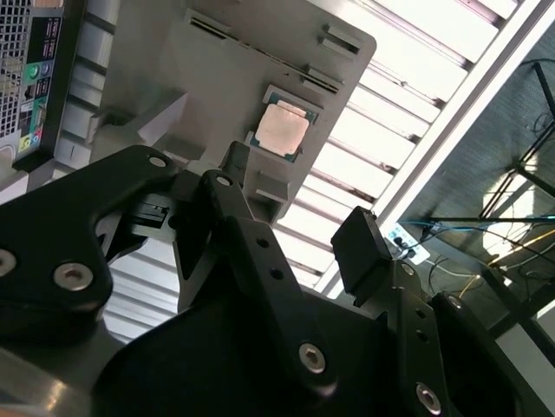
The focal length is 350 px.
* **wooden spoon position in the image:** not in the image
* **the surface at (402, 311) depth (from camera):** 9 centimetres
